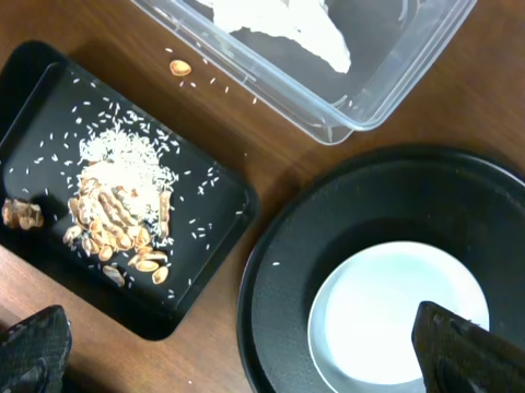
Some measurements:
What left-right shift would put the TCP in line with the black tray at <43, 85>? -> left by 209 millimeters
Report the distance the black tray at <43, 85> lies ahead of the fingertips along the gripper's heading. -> approx. 307 millimeters
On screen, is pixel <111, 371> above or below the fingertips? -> below
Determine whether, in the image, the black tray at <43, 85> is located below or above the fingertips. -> above
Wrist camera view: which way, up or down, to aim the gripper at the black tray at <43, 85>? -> up
